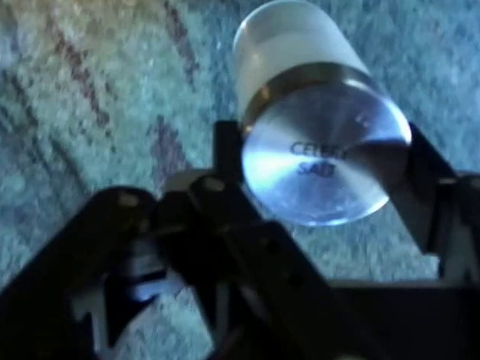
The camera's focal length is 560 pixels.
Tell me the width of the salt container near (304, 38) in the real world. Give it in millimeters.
41
